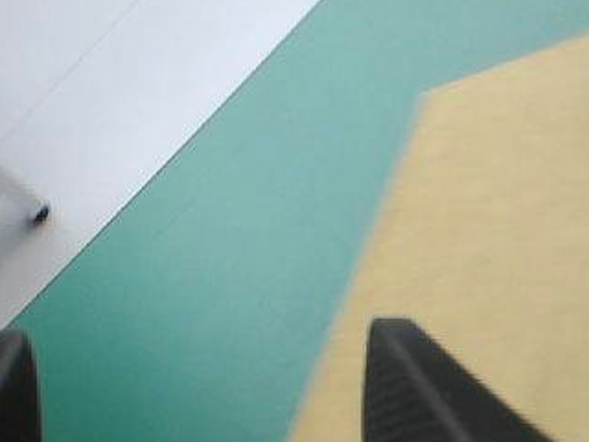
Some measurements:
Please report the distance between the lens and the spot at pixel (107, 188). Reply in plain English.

193.6 cm, roughly.

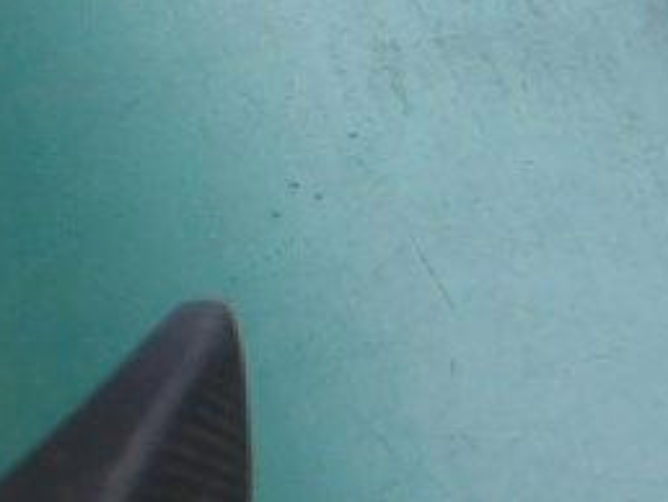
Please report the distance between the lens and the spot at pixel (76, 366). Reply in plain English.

48.4 cm, roughly.

